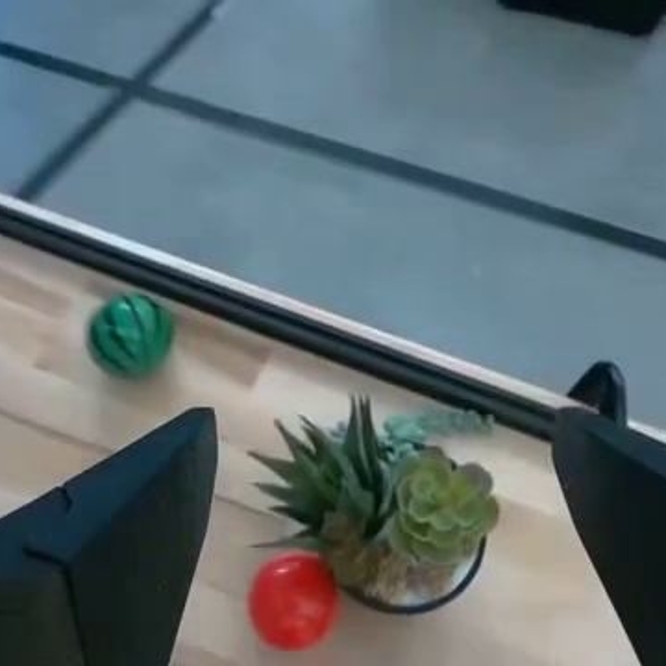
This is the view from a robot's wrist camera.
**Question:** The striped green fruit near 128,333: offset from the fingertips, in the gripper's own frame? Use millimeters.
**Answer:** Left 163 mm / down 93 mm / forward 297 mm.

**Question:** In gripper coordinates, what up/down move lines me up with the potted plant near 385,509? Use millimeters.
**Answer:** Down 152 mm.

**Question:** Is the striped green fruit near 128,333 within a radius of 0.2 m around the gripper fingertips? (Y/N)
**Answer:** N.

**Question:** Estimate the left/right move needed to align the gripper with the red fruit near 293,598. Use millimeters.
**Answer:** Left 41 mm.

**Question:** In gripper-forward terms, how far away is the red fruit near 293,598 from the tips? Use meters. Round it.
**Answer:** Around 0.17 m.

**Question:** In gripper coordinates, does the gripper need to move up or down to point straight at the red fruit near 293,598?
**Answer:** Down.

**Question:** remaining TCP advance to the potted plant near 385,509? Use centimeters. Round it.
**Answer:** Around 18 cm.

